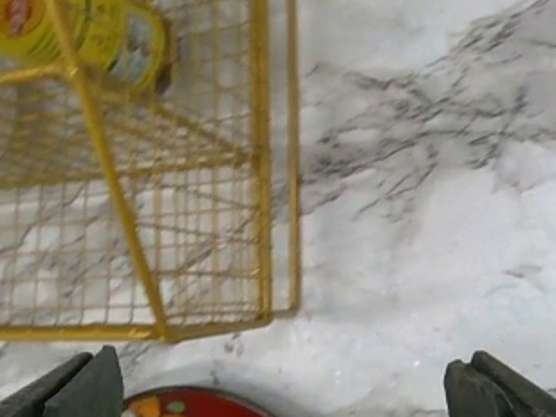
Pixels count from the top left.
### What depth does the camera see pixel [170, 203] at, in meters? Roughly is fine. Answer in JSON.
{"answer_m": 0.35}

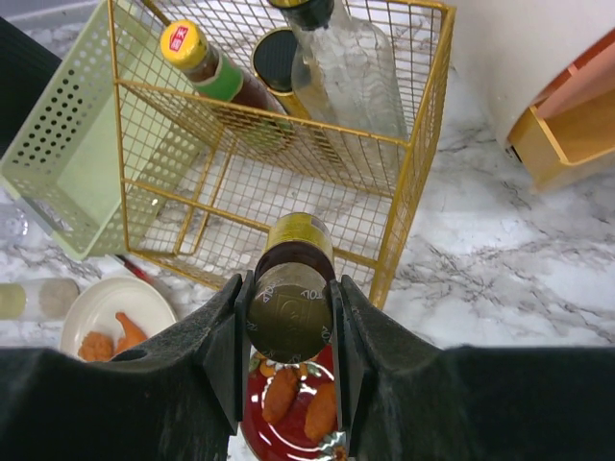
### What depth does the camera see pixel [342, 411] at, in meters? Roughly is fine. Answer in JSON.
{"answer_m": 0.12}

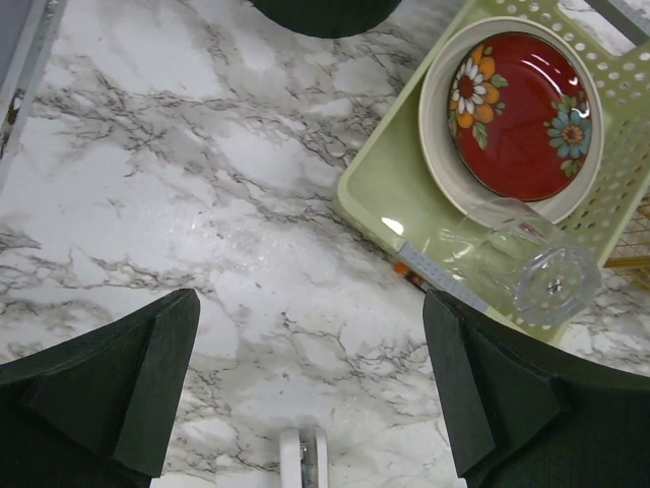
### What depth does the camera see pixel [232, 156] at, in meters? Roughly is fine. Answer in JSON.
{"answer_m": 0.35}

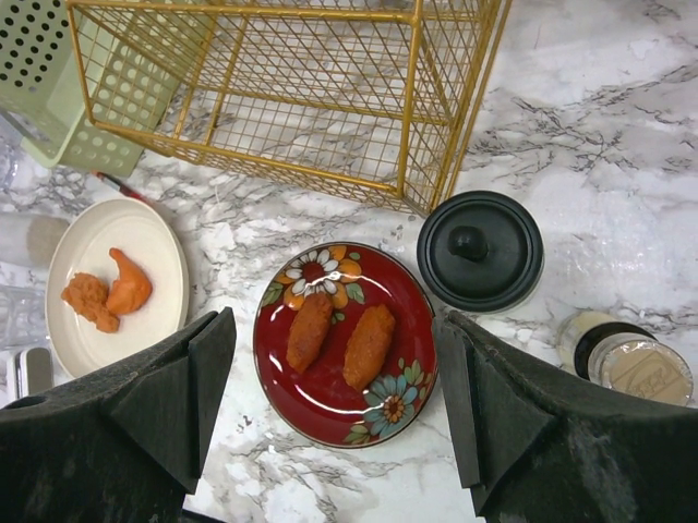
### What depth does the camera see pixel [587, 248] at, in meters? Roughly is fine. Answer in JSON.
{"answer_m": 0.29}

